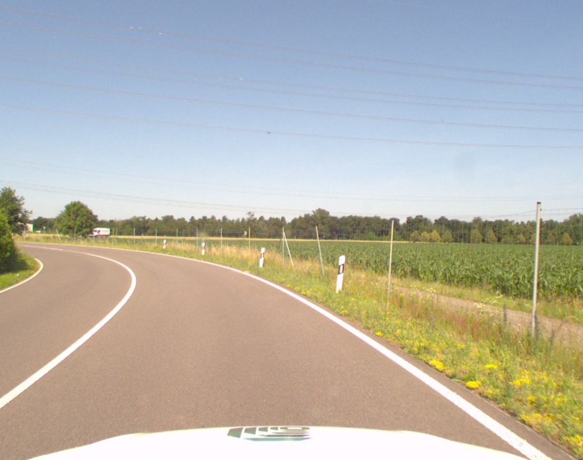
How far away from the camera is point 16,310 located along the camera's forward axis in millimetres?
11615

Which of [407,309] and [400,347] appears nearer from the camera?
[400,347]

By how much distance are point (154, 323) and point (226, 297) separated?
144 inches

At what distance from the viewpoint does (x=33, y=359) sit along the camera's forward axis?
6509mm

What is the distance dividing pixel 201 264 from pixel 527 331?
68.4 ft

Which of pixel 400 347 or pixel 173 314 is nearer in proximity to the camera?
pixel 400 347

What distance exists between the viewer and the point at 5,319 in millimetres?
10301

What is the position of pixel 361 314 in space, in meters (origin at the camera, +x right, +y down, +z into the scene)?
(1.25, 1.53, 9.28)

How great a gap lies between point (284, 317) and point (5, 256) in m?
18.1

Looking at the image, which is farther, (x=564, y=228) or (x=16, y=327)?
(x=16, y=327)

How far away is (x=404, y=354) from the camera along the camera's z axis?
21.3 feet

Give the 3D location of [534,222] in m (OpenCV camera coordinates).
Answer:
(3.17, -0.10, 6.84)

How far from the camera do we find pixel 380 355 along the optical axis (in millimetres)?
6456

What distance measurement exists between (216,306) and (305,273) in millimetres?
6733

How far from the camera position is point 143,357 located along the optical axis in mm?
6571

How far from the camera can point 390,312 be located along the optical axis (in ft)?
31.8

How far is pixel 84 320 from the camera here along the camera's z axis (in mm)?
9820

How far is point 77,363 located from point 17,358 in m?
1.01

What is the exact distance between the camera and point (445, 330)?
7845mm

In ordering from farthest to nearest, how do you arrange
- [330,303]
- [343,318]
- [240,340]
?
[330,303], [343,318], [240,340]

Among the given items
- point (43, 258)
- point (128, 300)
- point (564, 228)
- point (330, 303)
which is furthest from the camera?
point (43, 258)

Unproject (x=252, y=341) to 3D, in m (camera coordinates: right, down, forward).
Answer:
(-0.59, 1.61, 7.31)

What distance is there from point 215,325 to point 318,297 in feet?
12.0
